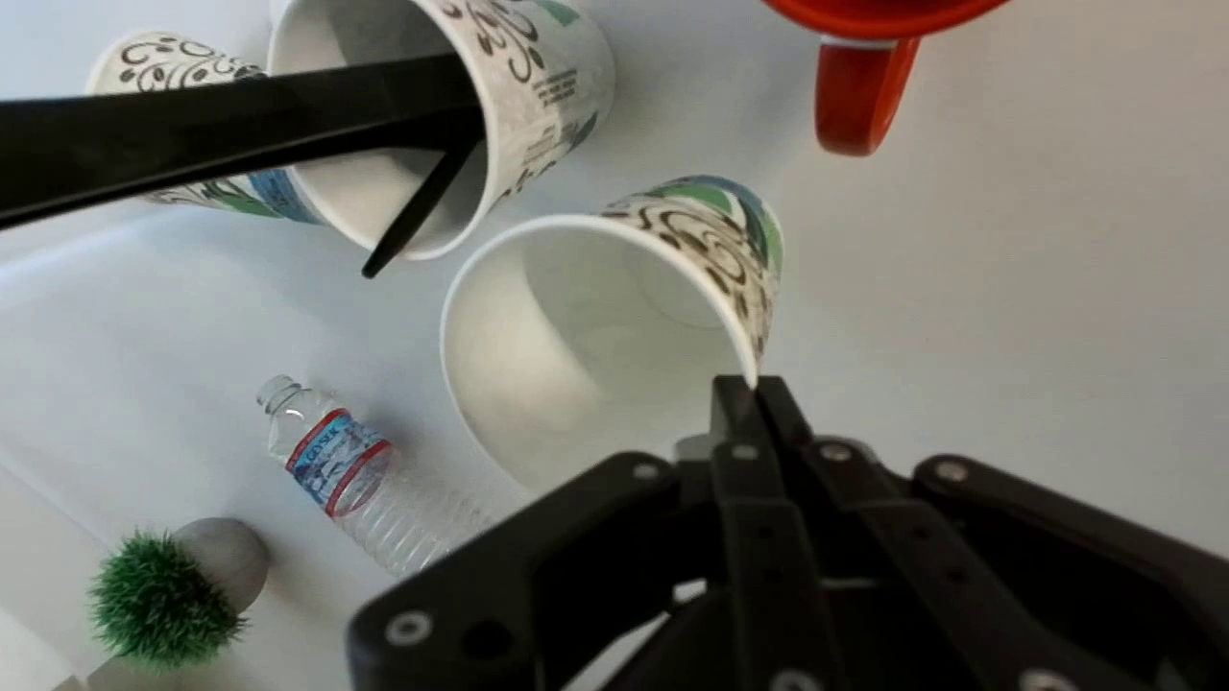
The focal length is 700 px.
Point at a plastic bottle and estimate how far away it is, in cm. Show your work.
Pixel: (407, 516)
Edge pixels: (331, 516), (386, 440)
Span in the image = sqrt((386 - 331)**2 + (516 - 440)**2) = 94 px
Actual span ~ 5.4 cm
Distance = focal length * actual span / span in the image = 700 * 5.4 / 94 = 40.2 cm
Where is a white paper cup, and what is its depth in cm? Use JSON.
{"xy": [531, 46], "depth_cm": 22.5}
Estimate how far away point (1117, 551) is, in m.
0.099
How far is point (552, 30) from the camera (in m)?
0.243
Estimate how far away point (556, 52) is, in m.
0.240
